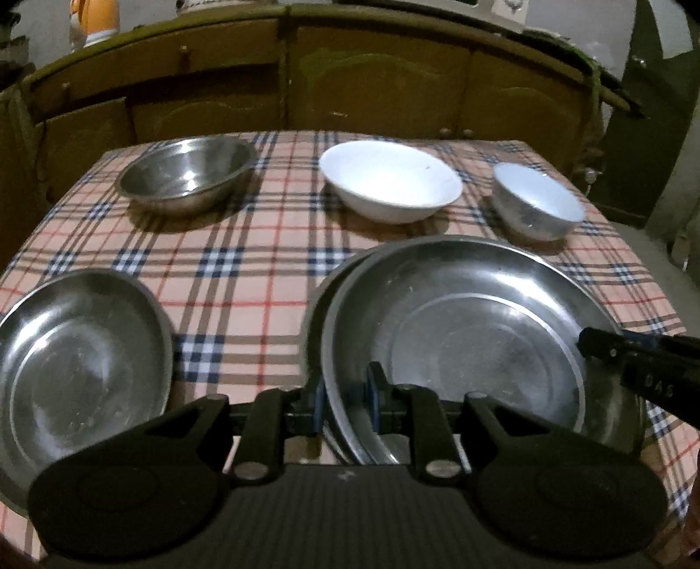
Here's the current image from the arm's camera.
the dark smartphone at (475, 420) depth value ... Dark smartphone not visible
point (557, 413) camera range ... 174 millimetres
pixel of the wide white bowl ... (389, 179)
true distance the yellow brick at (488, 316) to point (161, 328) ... No yellow brick in this image
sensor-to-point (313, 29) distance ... 470 millimetres
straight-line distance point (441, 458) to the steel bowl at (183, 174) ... 409 millimetres
